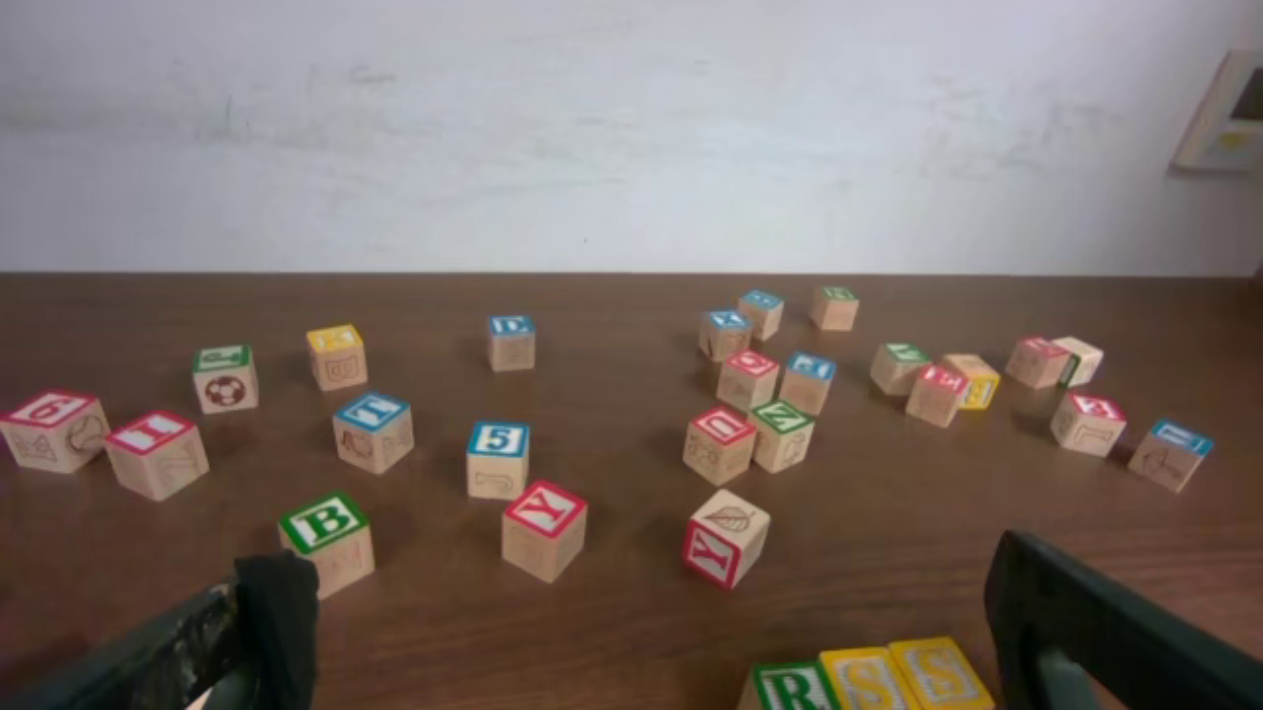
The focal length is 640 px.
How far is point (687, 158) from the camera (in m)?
0.603
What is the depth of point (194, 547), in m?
0.301
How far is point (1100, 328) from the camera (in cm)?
65.3
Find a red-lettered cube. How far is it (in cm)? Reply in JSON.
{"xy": [154, 450], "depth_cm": 31.2}
